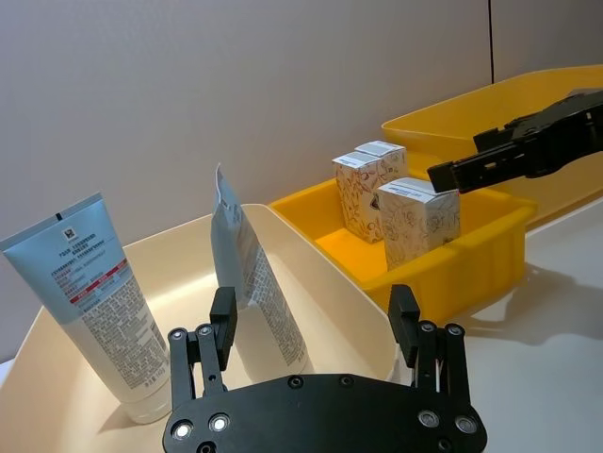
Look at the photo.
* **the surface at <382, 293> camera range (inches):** 10.4
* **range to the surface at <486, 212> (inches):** 13.8
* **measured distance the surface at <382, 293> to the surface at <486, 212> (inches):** 6.3
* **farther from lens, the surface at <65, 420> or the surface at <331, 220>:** surface at <331, 220>
